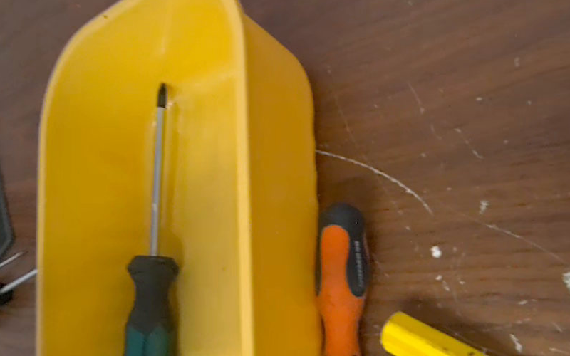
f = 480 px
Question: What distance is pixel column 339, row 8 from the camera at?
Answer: 27.5 cm.

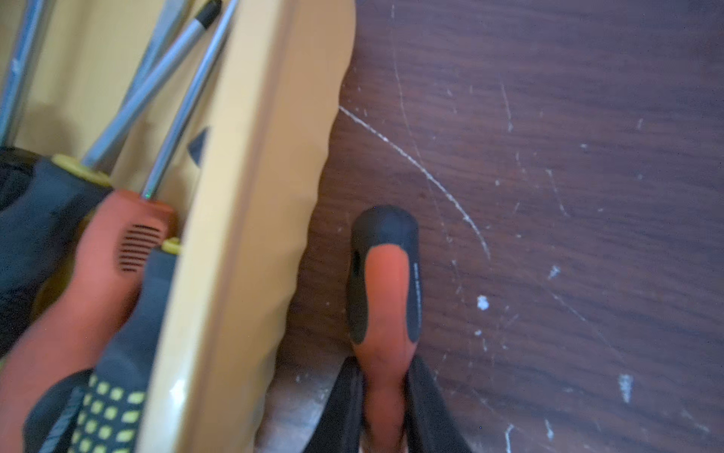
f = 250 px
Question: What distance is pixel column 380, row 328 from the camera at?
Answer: 7.6 cm.

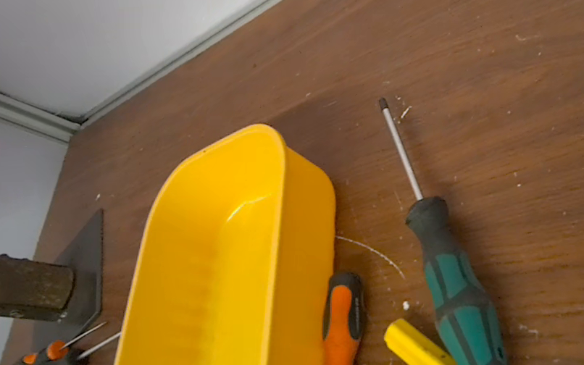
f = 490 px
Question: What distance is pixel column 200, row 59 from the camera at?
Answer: 67.6 cm.

